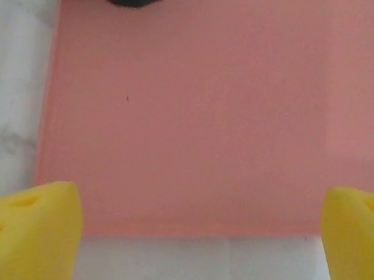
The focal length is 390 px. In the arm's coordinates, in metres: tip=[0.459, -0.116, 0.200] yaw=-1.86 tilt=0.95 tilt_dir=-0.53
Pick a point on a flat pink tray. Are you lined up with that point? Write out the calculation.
Flat pink tray: at (249, 106)
Going straight down, the gripper lands at: (117, 229)
Offset right in the picture ≈ 0.100 m
Offset up in the picture ≈ 0.098 m
Picture right, in the arm's axes = (cos(yaw), sin(yaw)) = (cos(-1.86), sin(-1.86)) = (-0.285, -0.958)
Picture up, in the arm's axes = (-sin(yaw), cos(yaw)) = (0.958, -0.285)
Move = offset right × picture right + offset up × picture up = 0.100 × (-0.285, -0.958) + 0.098 × (0.958, -0.285) = (0.065, -0.124) m
Target = tip + move = (0.459, -0.116) + (0.065, -0.124) = (0.524, -0.240) m
Length of the move = √(0.065² + (-0.124)²) = 0.140 m
Lined up (within 0.02 m)? 0.140 ≥ 0.02, so no
